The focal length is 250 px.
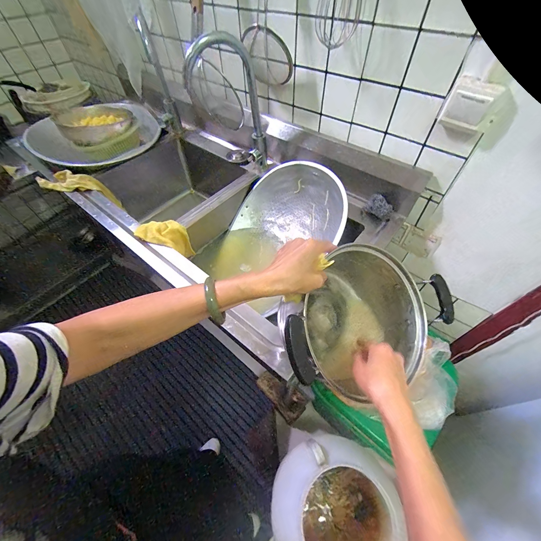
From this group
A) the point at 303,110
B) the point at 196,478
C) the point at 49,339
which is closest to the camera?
the point at 49,339

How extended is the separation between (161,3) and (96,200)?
67.0 cm

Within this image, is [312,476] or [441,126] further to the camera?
[312,476]

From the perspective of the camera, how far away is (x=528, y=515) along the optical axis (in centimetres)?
55.5

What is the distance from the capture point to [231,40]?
59.9 cm

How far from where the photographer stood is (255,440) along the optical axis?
1.23 meters

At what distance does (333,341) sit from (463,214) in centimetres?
50.8

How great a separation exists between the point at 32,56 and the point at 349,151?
1.42 meters

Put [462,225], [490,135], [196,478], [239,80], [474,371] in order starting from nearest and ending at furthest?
[490,135]
[462,225]
[239,80]
[474,371]
[196,478]

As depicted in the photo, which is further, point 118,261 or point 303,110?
point 118,261

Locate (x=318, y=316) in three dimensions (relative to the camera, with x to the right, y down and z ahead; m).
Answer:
(0.100, 0.095, 0.524)

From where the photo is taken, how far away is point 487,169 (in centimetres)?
57.4

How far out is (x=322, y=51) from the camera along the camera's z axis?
622mm

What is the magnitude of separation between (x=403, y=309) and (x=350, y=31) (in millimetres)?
624

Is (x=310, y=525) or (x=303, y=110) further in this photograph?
(x=310, y=525)

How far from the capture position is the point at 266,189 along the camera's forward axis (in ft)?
2.76

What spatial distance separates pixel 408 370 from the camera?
43.7 cm

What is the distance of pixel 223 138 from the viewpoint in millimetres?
975

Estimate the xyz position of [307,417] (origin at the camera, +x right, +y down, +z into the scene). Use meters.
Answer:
(0.183, 0.722, 1.241)

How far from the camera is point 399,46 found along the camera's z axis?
540 mm

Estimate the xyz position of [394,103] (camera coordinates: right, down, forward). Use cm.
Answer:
(29.9, -40.5, 61.3)

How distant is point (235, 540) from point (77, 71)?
7.105 feet

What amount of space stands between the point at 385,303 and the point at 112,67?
159.3cm
